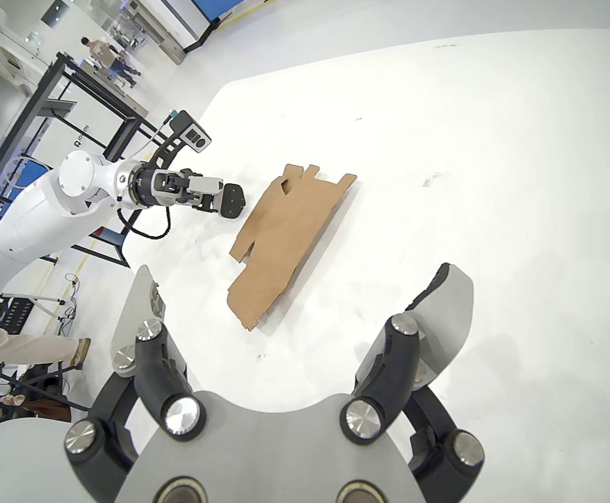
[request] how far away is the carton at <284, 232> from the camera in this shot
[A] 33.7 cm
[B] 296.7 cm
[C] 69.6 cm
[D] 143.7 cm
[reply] A
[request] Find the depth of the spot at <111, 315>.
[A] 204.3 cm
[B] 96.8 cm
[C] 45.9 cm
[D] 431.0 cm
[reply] A
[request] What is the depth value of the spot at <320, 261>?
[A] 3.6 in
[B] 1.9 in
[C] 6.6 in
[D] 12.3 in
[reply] D
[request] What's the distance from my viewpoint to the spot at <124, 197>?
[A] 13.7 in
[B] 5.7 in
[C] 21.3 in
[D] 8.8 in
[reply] A
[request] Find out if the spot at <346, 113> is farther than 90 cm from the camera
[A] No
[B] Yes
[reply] A
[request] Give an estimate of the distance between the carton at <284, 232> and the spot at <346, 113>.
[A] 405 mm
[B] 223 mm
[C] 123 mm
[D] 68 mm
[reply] B
